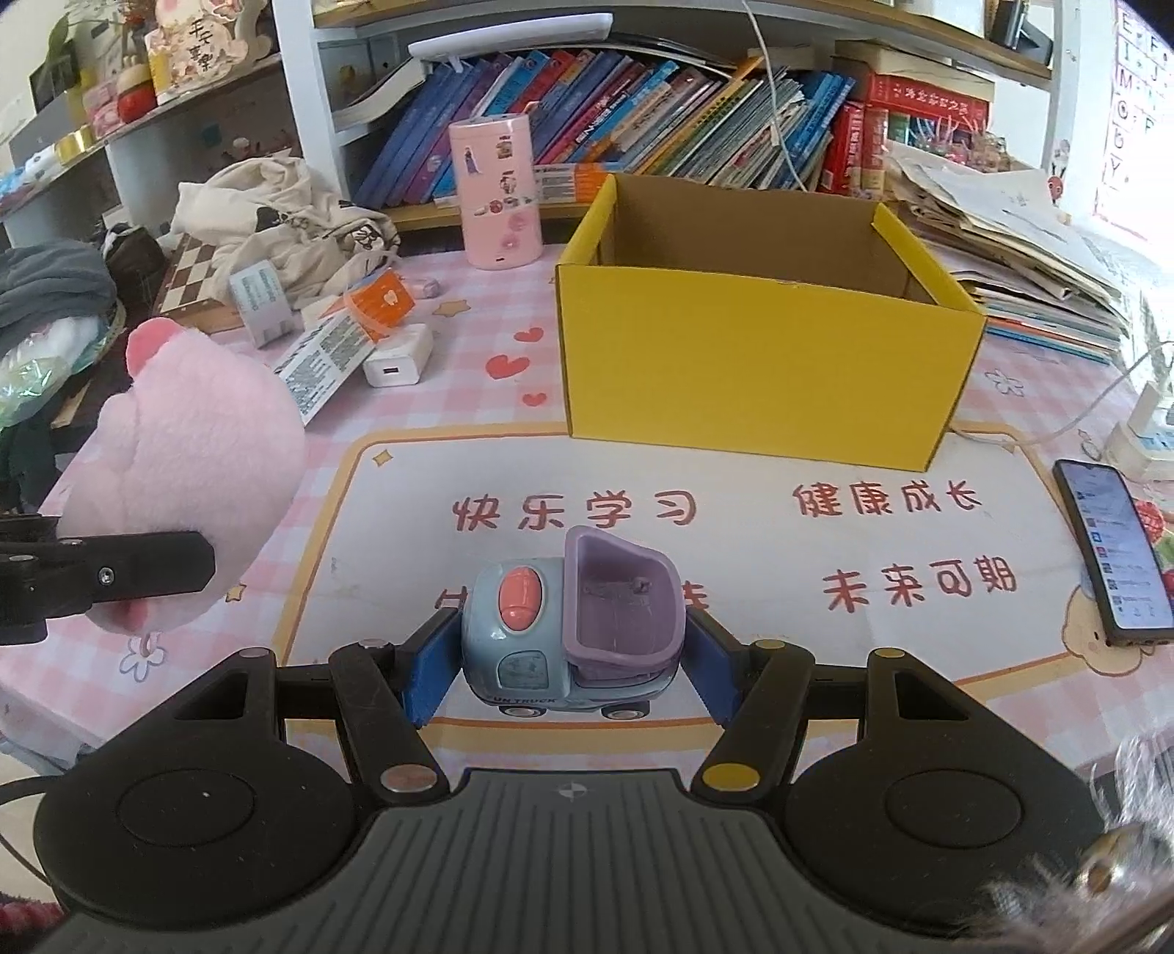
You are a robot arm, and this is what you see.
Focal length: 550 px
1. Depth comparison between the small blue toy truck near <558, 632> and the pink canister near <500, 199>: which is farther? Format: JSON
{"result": "pink canister"}
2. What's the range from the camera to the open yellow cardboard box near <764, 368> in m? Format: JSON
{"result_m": 0.277}
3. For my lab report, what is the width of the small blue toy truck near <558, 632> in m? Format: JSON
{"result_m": 0.052}
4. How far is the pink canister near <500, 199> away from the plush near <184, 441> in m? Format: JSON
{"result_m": 0.459}
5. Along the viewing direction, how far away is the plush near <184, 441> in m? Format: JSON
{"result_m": 0.132}
